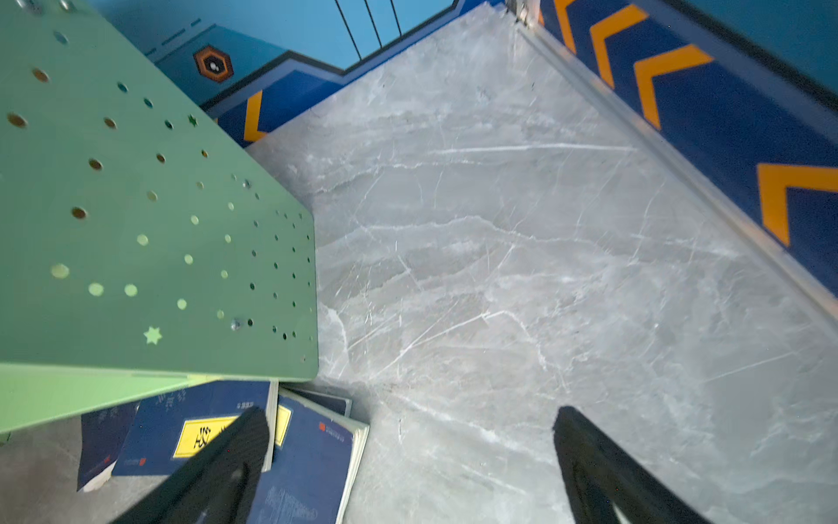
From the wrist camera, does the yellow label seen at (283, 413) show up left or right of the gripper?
left
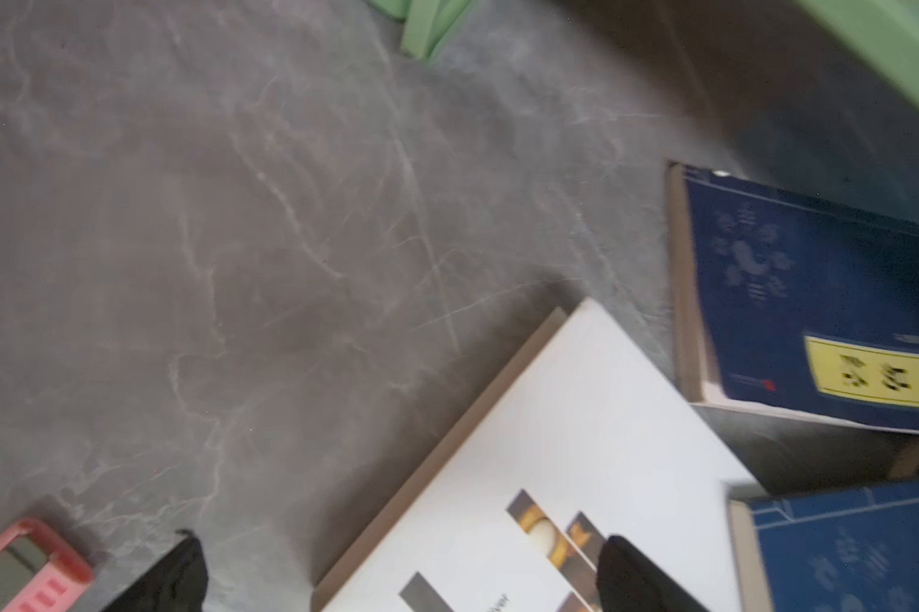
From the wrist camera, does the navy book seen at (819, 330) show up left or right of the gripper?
right
